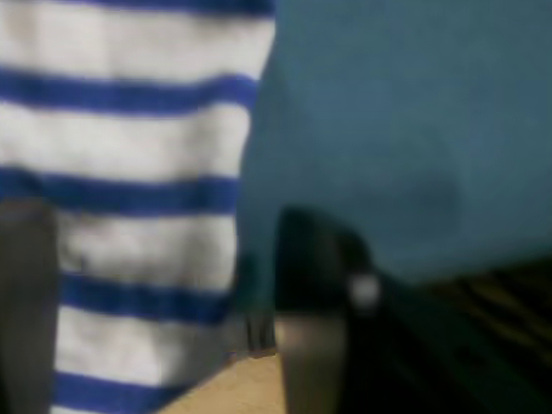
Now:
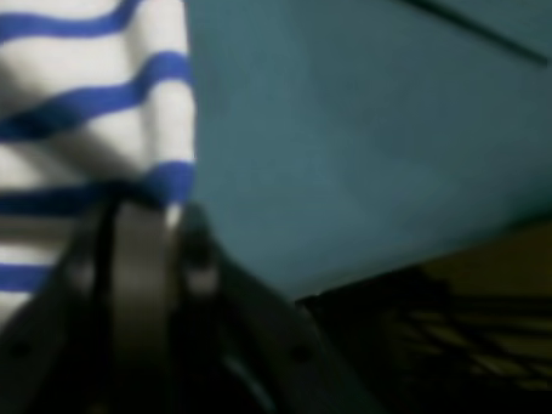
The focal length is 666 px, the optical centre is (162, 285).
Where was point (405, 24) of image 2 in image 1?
out of view
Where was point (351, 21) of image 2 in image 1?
out of view
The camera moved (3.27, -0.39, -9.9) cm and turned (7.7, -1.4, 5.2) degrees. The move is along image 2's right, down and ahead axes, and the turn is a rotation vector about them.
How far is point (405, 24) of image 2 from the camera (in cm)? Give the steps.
Same point in image 1: out of view, so can't triangulate
Estimated depth ≈ 23.1 cm
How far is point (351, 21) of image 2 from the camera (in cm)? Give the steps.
Same point in image 1: out of view, so can't triangulate
Estimated depth ≈ 22.8 cm
